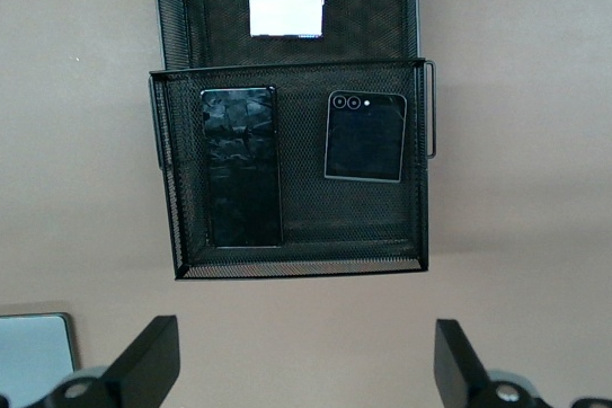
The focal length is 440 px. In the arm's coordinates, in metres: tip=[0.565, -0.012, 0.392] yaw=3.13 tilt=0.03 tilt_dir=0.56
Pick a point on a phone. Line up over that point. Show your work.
Phone: at (240, 123)
Where the gripper would land: (334, 193)
Offset right in the image ≈ -0.089 m
Offset up in the image ≈ 0.072 m
Image right, in the arm's axes = (cos(yaw), sin(yaw)) = (cos(3.13), sin(3.13)) = (-1.000, 0.012)
Image up, in the arm's axes = (-sin(yaw), cos(yaw)) = (-0.012, -1.000)
Move = offset right × image right + offset up × image up = -0.089 × (-1.000, 0.012) + 0.072 × (-0.012, -1.000) = (0.088, -0.073) m
Target = tip + move = (0.565, -0.012) + (0.088, -0.073) = (0.653, -0.085) m
Distance to move = √(0.088² + (-0.073)²) = 0.114 m
Lined up to begin with (within 0.02 m)? 0.114 ≥ 0.02, so no
